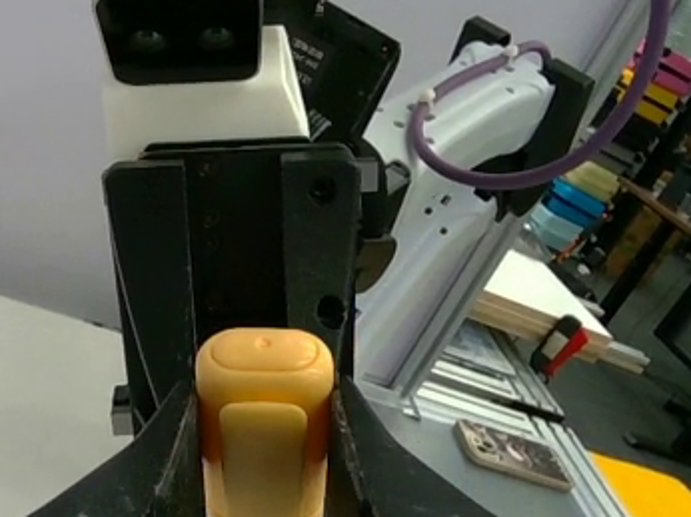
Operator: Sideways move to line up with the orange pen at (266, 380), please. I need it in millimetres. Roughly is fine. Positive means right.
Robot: +1
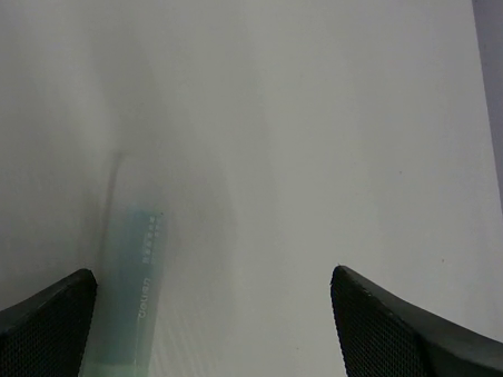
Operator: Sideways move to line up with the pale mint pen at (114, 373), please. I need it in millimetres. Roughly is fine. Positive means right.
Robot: -32
